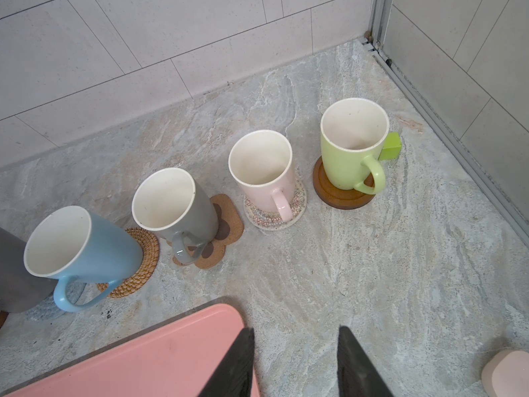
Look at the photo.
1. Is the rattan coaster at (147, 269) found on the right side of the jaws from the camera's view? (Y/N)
N.
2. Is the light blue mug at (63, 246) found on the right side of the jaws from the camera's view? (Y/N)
N.
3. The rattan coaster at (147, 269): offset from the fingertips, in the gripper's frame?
Left: 23.1 cm, down: 15.0 cm, forward: 21.3 cm.
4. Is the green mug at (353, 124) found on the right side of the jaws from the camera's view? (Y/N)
Y.
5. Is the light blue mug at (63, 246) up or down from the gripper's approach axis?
Down.
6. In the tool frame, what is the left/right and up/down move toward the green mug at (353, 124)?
Right: 8.5 cm, up: 4.7 cm.
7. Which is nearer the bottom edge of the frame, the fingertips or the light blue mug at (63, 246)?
The fingertips.
